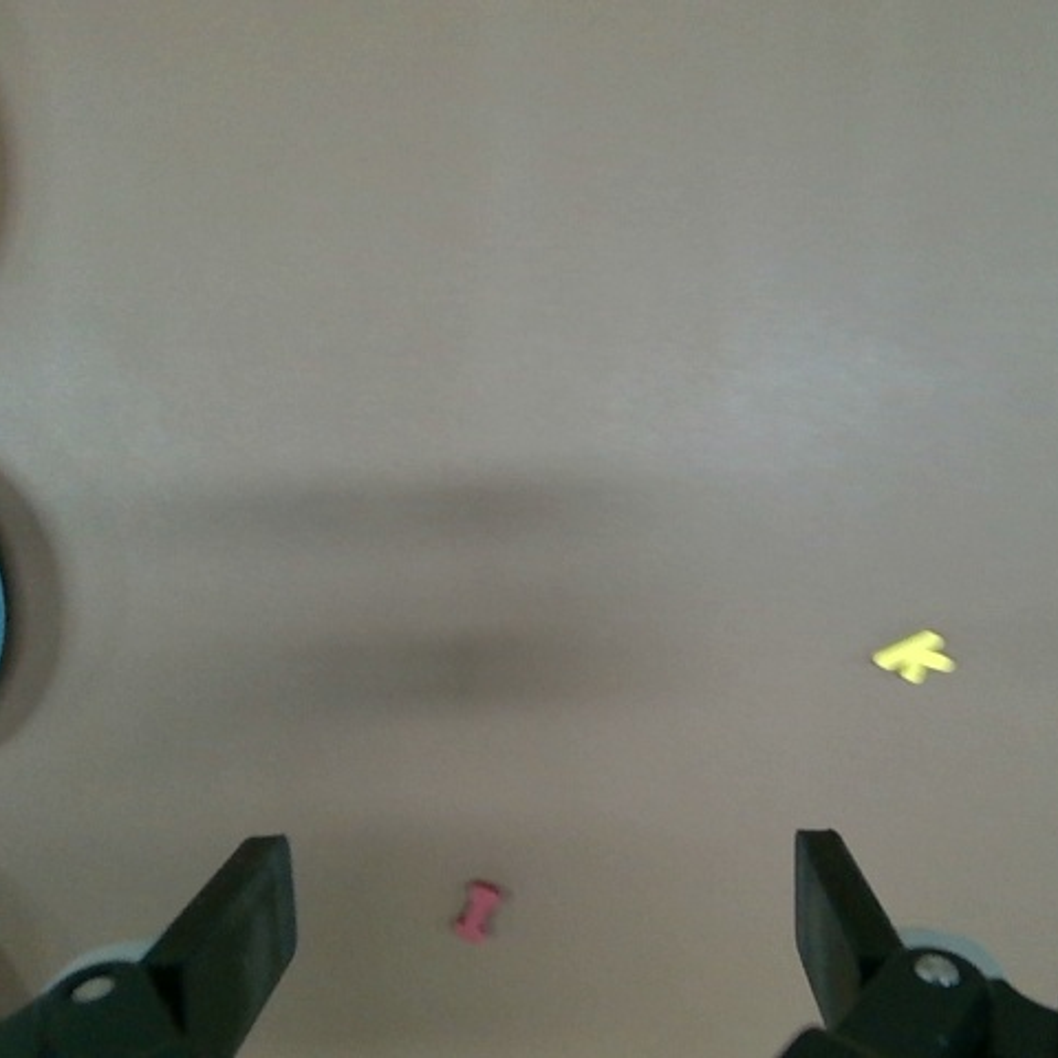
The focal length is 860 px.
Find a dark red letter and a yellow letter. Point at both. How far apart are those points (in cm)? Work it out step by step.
Dark red letter: pixel (479, 911), depth ≈ 46.3 cm
Yellow letter: pixel (913, 655), depth ≈ 44.0 cm
Offset in the image plane ≈ 26.9 cm
Depth offset = 46.3 - 44.0 = 2.3 cm
Straight-line distance = √(offset in the image plane² + depth offset²) = √(26.9² + 2.3²) = 27.0 cm
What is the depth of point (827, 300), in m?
0.426
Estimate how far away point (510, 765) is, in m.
0.459
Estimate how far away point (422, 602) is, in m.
0.451
